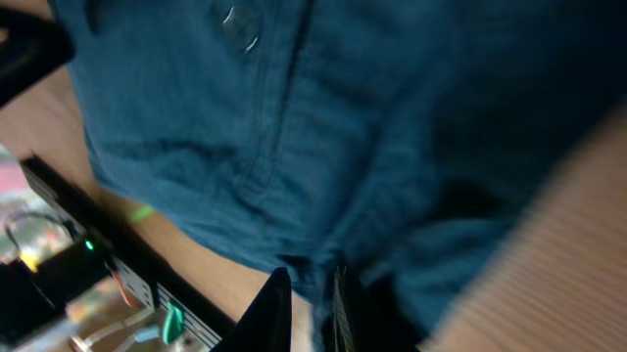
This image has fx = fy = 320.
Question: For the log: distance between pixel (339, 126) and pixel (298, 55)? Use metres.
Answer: My estimate is 0.038 metres.

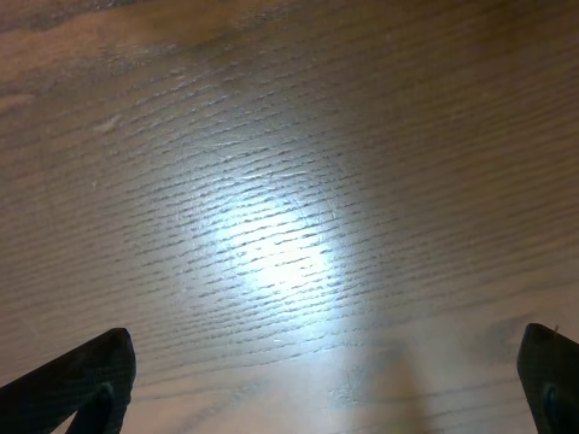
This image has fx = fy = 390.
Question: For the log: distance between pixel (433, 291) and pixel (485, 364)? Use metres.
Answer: My estimate is 0.070 metres.

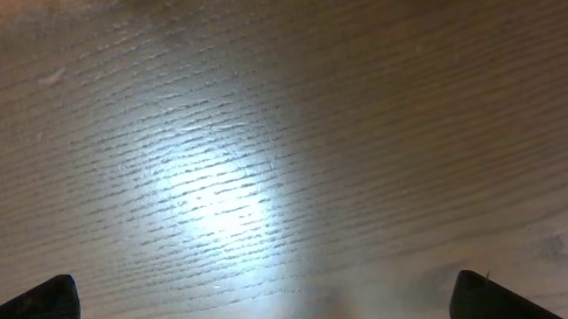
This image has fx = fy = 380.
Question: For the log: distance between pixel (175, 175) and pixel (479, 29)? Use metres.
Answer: My estimate is 0.147 metres.

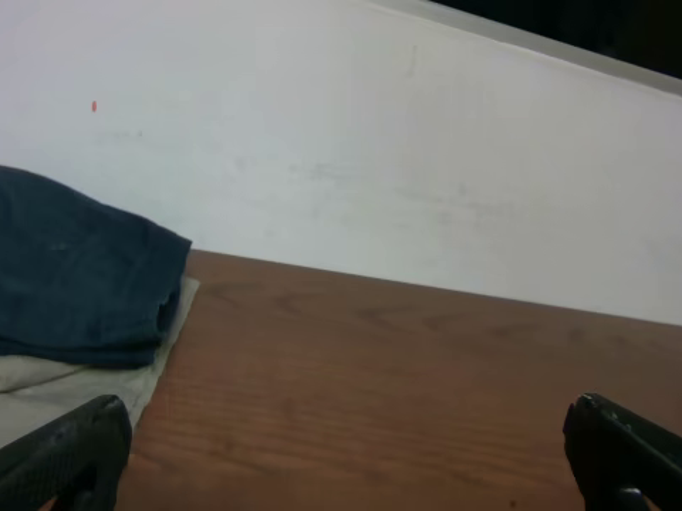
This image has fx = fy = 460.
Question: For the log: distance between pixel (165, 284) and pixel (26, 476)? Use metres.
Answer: My estimate is 0.405 metres.

